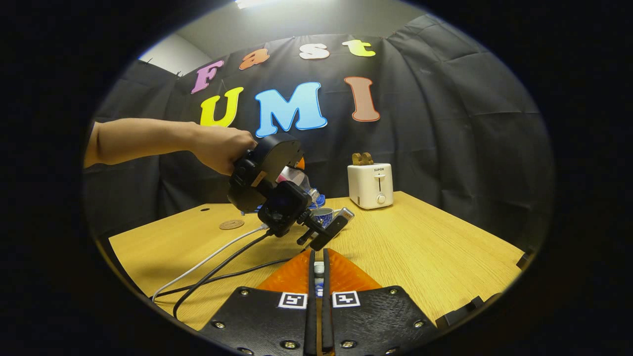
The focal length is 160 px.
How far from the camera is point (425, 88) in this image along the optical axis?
0.537m

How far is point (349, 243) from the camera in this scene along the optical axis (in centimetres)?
30.9

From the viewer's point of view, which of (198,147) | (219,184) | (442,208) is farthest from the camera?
(219,184)

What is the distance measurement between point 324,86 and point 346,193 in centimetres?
63.6

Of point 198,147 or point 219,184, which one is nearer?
point 198,147

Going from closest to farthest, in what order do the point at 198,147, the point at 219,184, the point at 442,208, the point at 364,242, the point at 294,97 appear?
the point at 198,147
the point at 364,242
the point at 442,208
the point at 294,97
the point at 219,184

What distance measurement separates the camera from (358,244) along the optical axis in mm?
295

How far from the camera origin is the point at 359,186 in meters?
0.520

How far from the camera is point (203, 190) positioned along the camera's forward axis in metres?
0.786

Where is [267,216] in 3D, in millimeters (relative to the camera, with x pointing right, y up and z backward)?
(-63, -50, -189)

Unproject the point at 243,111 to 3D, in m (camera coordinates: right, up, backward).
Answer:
(-0.393, 0.421, -0.691)

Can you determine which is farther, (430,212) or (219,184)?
(219,184)

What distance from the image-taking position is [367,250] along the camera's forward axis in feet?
0.876

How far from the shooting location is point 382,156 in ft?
2.336

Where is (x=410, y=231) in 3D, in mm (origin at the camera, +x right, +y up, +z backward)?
(216, -130, -304)

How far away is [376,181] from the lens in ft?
1.576

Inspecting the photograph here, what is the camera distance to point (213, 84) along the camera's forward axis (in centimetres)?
69.3

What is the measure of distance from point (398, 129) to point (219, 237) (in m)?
0.906

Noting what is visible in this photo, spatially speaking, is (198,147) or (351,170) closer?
(198,147)

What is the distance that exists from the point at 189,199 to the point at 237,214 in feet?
1.737

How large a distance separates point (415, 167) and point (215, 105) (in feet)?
3.821

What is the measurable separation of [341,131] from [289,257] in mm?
634

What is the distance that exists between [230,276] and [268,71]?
106.3cm
